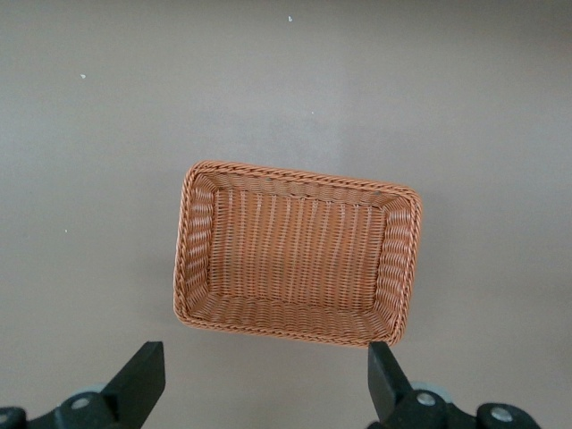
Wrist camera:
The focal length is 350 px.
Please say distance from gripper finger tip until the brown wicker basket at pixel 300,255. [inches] 15.5 inches.
